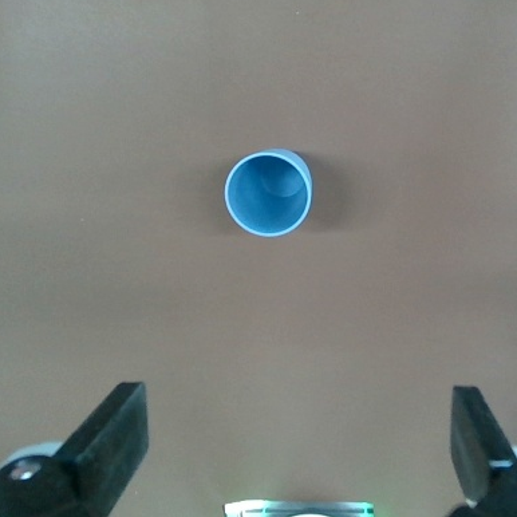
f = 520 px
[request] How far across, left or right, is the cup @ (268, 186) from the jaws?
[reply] 0.063 metres to the left
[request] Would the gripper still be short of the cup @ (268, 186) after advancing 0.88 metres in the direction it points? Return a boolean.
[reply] False
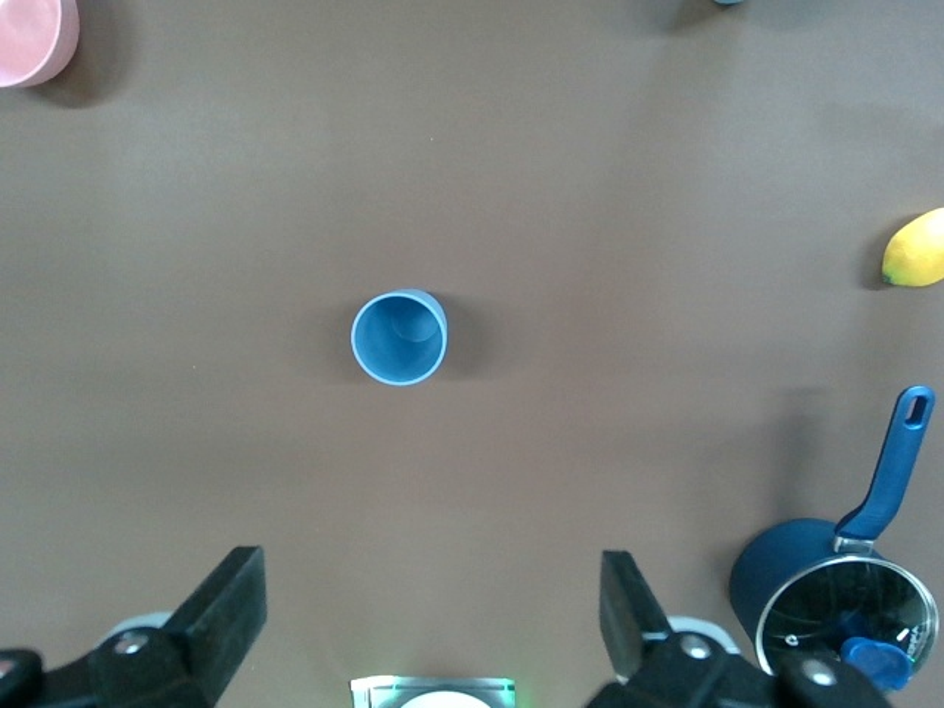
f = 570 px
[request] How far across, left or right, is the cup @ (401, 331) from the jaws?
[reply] 0.060 metres to the left
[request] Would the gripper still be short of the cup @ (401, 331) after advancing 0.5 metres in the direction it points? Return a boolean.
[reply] False
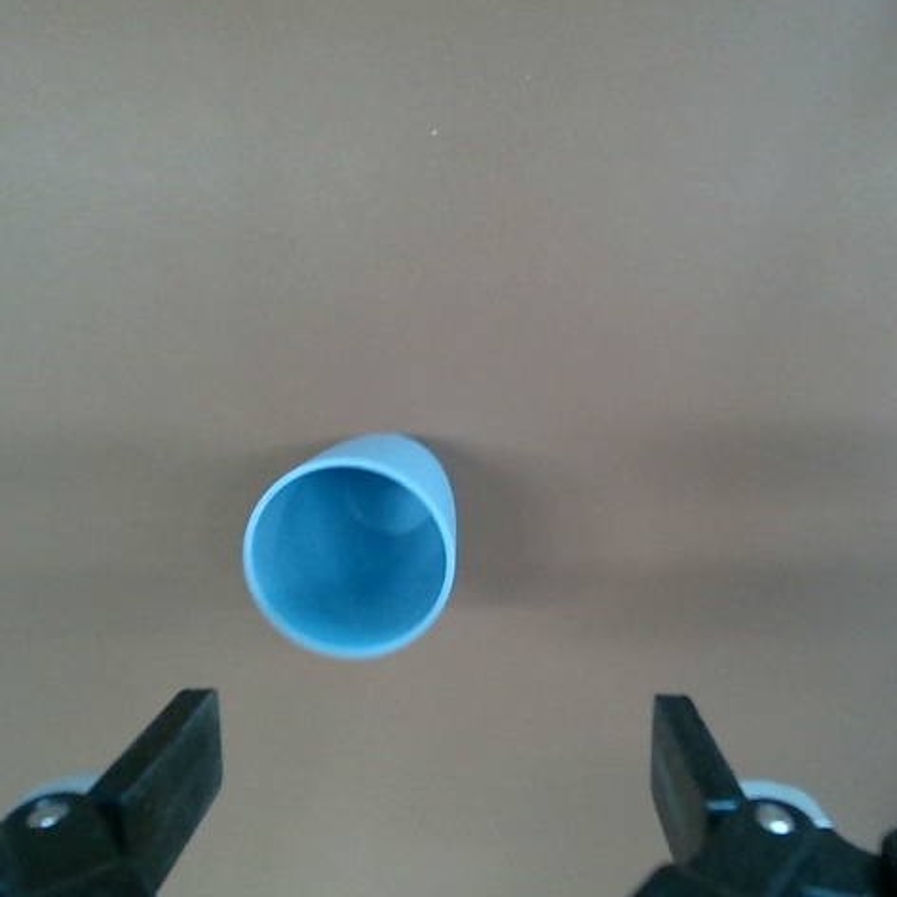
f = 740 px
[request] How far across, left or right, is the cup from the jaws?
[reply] 0.057 metres to the left
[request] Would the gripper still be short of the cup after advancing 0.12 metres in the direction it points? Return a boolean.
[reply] True
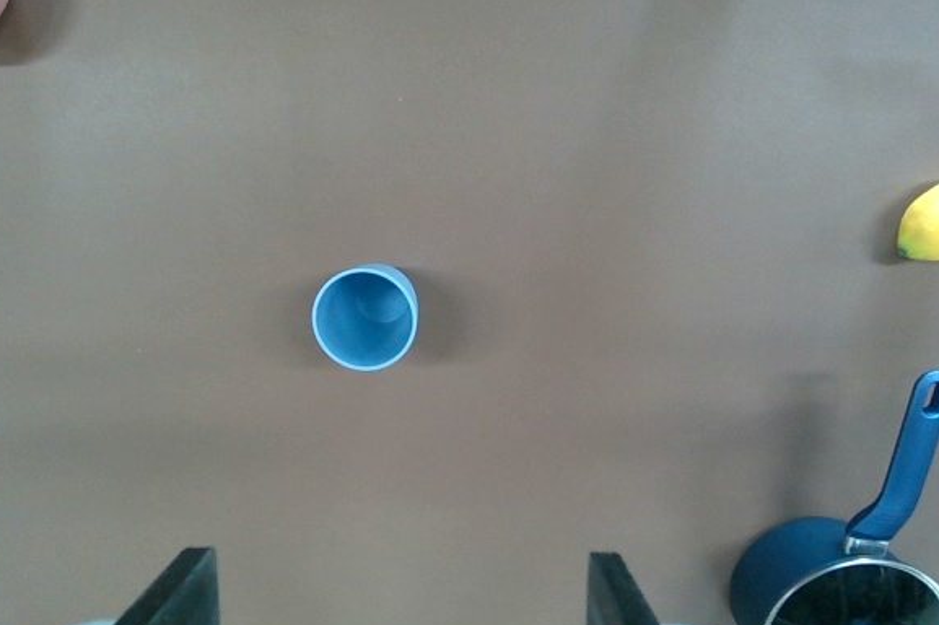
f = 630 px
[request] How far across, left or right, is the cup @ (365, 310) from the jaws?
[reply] 0.063 metres to the left
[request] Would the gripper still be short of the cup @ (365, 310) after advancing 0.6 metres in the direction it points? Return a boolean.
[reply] False
